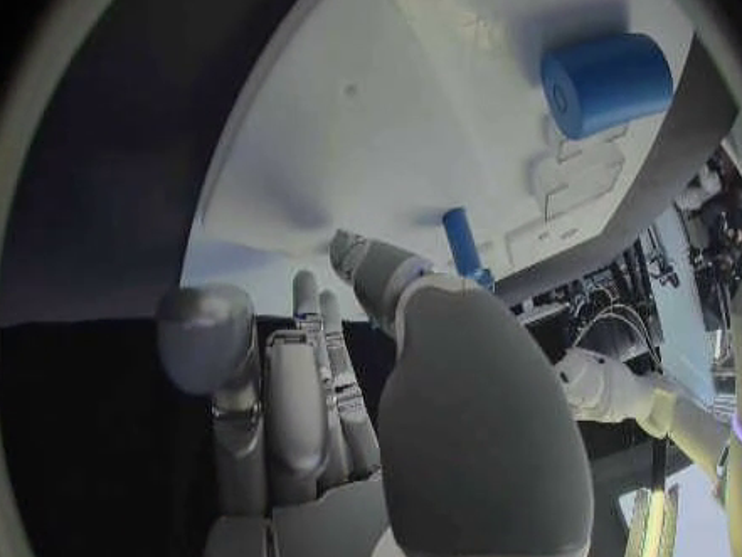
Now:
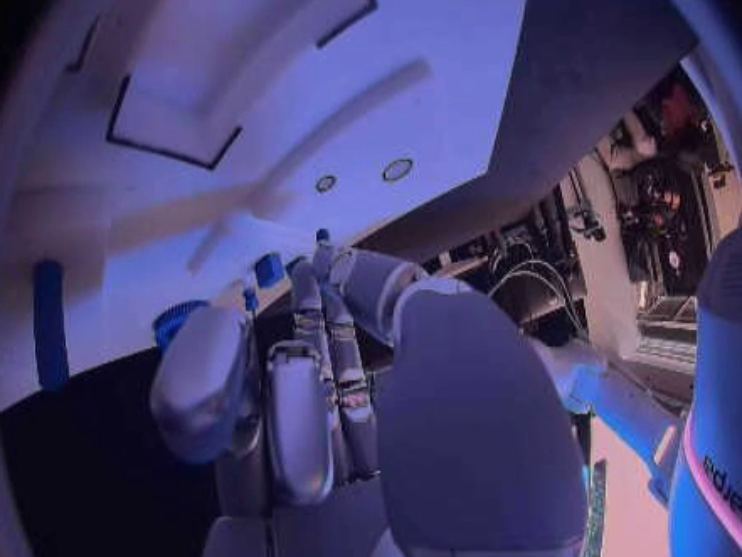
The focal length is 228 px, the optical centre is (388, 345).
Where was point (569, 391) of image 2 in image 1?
[646, 416]
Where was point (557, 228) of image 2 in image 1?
[638, 274]
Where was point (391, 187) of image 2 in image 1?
[558, 241]
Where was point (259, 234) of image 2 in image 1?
[495, 254]
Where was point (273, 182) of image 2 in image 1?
[527, 228]
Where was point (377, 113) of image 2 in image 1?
[578, 209]
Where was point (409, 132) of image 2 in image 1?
[582, 216]
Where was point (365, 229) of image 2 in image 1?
[527, 265]
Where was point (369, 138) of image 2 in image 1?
[569, 218]
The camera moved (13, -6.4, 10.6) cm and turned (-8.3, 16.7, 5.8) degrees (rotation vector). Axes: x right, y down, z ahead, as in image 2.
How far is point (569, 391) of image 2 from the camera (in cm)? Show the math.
Same point in image 1: (646, 416)
Lens distortion: too large to triangulate
Depth by eye ~ 38.9 cm
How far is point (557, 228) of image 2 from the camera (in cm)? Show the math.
Same point in image 1: (638, 274)
Lens distortion: too large to triangulate
Depth by eye ~ 47.3 cm
